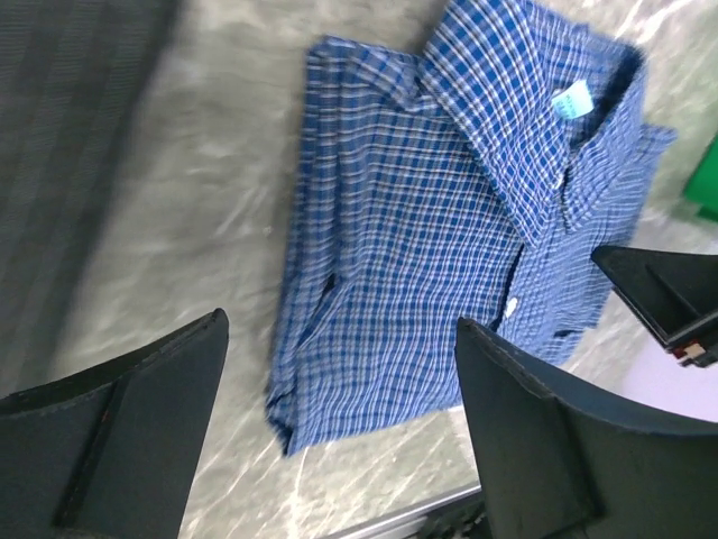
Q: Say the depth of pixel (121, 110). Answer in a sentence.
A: I'd say 14.6 cm.
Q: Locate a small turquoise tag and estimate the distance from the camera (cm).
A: (571, 103), 20.8 cm
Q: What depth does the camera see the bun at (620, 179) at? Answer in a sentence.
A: I can't see the bun here.
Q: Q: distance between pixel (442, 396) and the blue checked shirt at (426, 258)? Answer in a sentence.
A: The distance is about 10.4 cm.
